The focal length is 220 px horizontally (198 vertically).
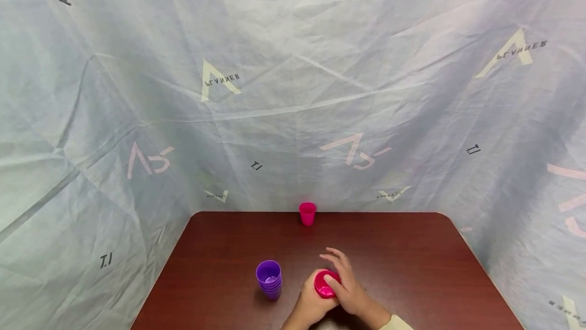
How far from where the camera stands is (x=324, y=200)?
781 millimetres

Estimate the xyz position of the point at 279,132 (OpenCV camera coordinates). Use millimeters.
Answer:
(-34, -91, 551)

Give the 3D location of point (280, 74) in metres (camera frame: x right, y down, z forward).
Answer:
(-0.025, -0.203, 0.446)

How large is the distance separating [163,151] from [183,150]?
0.190ft

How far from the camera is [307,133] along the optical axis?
0.551 meters

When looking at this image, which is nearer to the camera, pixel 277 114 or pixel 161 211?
pixel 277 114

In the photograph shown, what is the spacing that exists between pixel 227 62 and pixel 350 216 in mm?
725

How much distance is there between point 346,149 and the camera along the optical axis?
0.596 meters

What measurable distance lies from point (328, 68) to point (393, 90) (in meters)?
0.159

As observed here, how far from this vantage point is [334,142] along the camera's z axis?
577mm

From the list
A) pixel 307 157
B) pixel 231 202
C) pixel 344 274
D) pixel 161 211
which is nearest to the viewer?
pixel 344 274

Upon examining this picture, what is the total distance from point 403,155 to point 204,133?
0.560 meters

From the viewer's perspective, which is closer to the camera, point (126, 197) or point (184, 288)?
point (126, 197)

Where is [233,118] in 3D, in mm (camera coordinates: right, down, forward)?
(-145, -125, 533)

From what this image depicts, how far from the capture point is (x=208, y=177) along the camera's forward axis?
2.451 feet

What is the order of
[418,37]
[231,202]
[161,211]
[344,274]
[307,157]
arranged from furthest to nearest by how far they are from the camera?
1. [231,202]
2. [161,211]
3. [307,157]
4. [344,274]
5. [418,37]

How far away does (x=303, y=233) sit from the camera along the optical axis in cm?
80.6

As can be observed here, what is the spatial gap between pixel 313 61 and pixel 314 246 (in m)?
0.632

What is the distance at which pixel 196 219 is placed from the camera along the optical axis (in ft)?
2.927

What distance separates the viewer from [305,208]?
0.801m

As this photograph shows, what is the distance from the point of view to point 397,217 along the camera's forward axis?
87.2 centimetres

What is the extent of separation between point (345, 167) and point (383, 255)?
35.6cm
